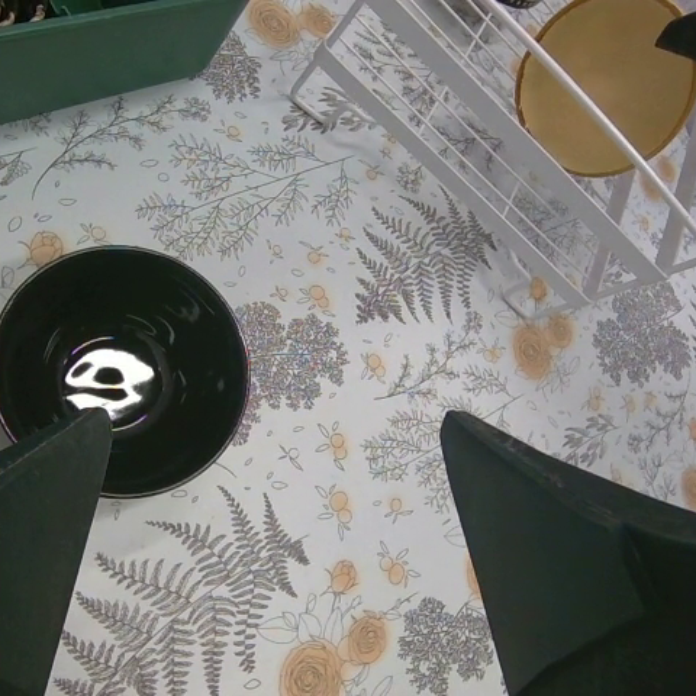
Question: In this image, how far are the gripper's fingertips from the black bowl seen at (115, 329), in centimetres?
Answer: 16.2 cm

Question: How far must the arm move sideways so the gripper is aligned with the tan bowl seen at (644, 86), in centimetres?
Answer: 22.7 cm right

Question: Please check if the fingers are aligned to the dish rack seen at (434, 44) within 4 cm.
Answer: no

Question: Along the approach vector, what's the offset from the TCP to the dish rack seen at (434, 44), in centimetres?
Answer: 24.5 cm

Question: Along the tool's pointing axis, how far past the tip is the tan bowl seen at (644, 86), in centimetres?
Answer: 27.2 cm

